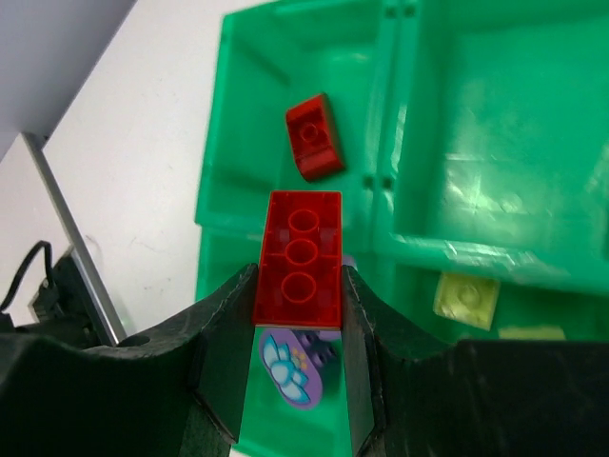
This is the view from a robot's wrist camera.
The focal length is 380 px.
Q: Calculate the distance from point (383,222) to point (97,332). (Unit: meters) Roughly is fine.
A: roughly 0.37 meters
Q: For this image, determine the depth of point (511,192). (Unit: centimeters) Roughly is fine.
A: It's roughly 23 centimeters from the lens.
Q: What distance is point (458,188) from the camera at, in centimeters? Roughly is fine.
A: The depth is 24 centimeters.
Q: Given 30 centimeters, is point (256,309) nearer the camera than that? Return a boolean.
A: True
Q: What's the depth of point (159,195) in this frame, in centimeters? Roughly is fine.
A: Estimated at 38 centimeters.
